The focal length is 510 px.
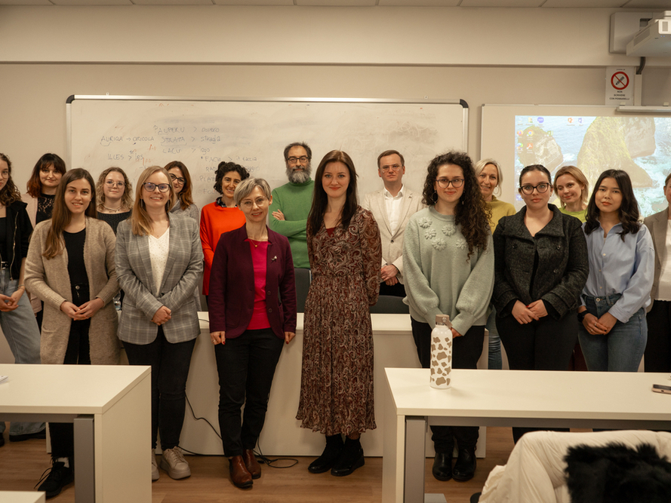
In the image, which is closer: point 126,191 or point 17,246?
point 17,246

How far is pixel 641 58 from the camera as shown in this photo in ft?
13.4

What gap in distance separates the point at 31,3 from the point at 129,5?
770 millimetres

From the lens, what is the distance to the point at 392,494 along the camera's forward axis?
161cm

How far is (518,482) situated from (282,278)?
1589 mm

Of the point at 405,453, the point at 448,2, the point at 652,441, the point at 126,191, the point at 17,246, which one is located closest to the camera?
the point at 652,441

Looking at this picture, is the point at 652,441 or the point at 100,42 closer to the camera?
the point at 652,441

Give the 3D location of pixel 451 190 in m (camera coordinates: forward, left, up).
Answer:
(2.31, -0.53, 0.28)

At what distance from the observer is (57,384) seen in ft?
5.68

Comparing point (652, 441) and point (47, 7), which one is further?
point (47, 7)

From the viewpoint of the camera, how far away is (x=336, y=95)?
4.13 m

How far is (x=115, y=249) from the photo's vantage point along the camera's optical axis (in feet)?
7.94

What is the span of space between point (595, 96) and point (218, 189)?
3.12 m

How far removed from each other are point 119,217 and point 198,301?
0.73 meters

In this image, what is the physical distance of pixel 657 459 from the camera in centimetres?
110

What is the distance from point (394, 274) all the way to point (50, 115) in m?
3.15

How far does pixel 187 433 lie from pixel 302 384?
0.76 meters

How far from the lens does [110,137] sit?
13.5ft

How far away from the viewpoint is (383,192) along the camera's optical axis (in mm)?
3630

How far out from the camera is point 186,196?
345cm

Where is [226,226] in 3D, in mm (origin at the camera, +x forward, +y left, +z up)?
(3459, 750, 171)

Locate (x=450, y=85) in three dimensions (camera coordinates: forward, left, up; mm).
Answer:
(4141, -944, 1357)

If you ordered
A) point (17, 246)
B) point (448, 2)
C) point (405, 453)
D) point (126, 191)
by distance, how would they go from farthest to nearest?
1. point (448, 2)
2. point (126, 191)
3. point (17, 246)
4. point (405, 453)
